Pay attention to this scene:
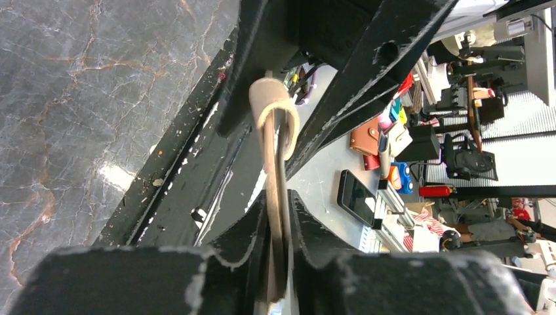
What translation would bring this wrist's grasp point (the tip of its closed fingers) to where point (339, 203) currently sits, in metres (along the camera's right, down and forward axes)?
(0.118, 0.073, 0.433)

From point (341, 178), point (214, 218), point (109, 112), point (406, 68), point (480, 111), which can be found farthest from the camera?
point (480, 111)

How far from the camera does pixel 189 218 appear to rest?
0.328 m

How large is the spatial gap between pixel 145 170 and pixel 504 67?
1.425m

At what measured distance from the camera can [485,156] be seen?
11.239ft

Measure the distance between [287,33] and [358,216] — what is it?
0.536 meters

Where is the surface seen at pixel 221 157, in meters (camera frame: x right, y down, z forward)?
(-0.080, -0.001, 0.373)

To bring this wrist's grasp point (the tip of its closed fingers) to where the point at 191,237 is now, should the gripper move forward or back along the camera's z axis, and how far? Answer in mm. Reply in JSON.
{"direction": "back", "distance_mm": 66}

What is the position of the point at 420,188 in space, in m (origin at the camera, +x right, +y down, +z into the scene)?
(1.852, 0.390, 3.801)

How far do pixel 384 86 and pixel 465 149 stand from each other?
4.031 metres

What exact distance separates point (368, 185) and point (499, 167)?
12.556 feet

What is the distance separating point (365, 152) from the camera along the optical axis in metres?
0.668

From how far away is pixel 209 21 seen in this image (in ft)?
1.244

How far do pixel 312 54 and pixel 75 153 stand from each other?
0.734 ft

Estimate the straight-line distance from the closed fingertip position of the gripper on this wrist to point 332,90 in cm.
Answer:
5.9

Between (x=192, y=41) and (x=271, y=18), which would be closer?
(x=271, y=18)

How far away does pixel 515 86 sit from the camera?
3591 millimetres

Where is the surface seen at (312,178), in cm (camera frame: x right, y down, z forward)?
(5.5, 3.7, 52.6)

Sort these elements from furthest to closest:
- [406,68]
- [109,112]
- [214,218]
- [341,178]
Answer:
[341,178]
[214,218]
[109,112]
[406,68]

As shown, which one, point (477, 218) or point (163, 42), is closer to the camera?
point (163, 42)

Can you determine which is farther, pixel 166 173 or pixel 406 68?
pixel 166 173

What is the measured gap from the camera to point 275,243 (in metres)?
0.106

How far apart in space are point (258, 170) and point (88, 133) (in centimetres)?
21.8

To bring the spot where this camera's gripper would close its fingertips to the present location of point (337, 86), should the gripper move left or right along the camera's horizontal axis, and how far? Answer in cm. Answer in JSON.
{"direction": "right", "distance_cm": 2.6}

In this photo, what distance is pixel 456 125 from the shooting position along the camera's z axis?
339.9 centimetres

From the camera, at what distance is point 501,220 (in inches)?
147.19

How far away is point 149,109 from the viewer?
12.04 inches
